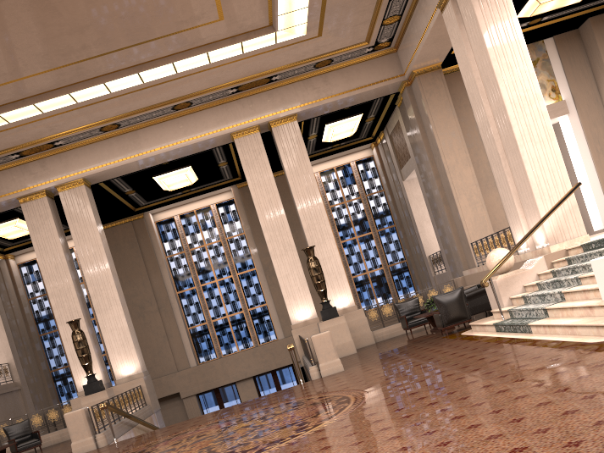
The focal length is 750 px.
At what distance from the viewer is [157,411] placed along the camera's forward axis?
19.1m

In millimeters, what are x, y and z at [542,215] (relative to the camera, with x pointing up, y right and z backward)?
(186, 4254, -13263)

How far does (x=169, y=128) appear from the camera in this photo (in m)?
19.7

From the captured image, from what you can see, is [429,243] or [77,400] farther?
[429,243]

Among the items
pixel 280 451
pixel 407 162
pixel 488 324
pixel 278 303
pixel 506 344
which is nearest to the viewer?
pixel 280 451

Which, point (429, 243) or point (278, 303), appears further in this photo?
point (278, 303)

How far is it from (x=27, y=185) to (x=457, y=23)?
11428 millimetres

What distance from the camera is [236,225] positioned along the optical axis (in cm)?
2701

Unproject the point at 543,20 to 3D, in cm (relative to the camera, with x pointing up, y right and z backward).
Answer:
(514, 607, -1935)

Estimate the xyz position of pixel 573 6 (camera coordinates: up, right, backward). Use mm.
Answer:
(5375, 6663, -18954)

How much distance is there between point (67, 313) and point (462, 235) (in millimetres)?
10416

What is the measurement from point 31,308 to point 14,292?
37.9 inches

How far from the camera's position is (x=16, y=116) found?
16797mm

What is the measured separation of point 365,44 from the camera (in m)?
19.2

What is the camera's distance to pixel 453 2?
1482 centimetres

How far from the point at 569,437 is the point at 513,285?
29.0 ft

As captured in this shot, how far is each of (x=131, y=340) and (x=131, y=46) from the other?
297 inches

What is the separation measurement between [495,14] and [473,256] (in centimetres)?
697

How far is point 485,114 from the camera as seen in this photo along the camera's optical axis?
575 inches

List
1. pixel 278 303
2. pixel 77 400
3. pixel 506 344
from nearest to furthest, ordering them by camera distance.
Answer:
pixel 506 344 < pixel 77 400 < pixel 278 303

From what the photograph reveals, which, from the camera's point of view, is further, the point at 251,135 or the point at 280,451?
the point at 251,135

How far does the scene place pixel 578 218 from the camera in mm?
13275

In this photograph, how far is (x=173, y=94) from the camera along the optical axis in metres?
18.6
